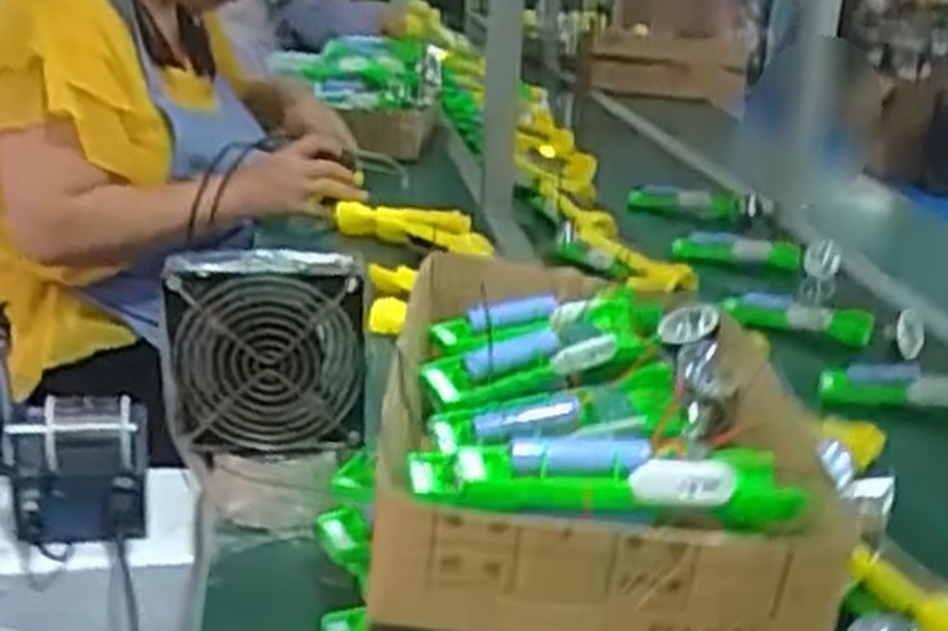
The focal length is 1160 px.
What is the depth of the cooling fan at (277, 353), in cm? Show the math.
Opposite edges: (261, 248), (261, 457)
Real span ≈ 13.5 cm
Span in pixels = 457 - 248 = 209 px
Depth = focal length * real span / span in pixels = 1160 * 13.5 / 209 = 74.9 cm
